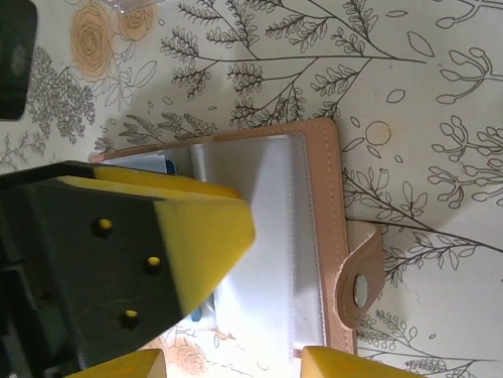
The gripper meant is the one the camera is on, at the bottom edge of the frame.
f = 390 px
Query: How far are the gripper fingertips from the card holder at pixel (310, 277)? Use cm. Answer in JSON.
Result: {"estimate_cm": 8}
